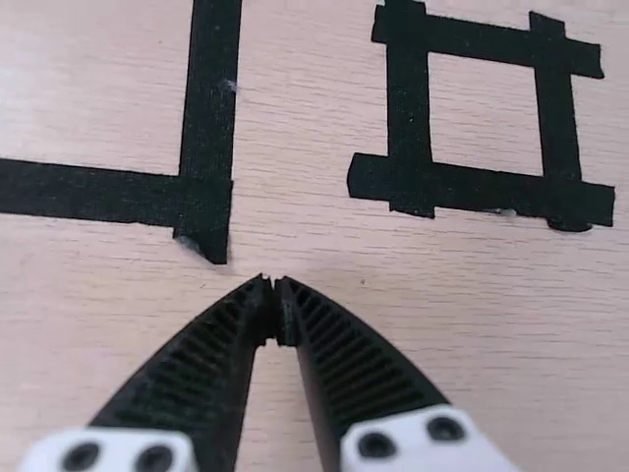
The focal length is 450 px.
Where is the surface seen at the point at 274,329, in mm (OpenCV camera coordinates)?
(-10, 28, 127)

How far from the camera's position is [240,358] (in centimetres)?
10.1

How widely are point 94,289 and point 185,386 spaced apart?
7.3 centimetres

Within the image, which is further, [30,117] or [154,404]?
[30,117]

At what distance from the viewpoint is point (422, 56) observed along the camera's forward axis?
190mm

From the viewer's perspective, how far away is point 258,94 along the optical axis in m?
0.172

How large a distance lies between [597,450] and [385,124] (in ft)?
0.482

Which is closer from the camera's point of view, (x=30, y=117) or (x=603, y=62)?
(x=30, y=117)

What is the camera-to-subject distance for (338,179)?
170 millimetres

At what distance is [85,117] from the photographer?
0.158 meters

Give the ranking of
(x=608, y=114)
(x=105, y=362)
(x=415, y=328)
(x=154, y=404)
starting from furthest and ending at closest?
1. (x=608, y=114)
2. (x=415, y=328)
3. (x=105, y=362)
4. (x=154, y=404)

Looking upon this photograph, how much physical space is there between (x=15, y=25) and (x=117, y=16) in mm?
36

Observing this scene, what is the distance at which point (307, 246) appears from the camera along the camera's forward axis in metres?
0.162

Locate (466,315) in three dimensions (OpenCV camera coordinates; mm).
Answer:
(59, 32, 168)

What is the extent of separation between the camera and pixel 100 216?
0.496ft

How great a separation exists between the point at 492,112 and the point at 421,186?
1.92 inches

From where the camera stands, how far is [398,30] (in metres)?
0.191

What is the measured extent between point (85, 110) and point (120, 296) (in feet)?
0.221

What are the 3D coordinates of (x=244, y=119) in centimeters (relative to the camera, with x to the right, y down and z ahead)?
(-2.4, -4.2, 16.9)

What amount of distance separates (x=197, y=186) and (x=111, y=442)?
9.9cm

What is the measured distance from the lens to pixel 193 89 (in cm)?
16.8

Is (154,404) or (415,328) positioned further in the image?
(415,328)

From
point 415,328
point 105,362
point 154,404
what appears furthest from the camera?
point 415,328
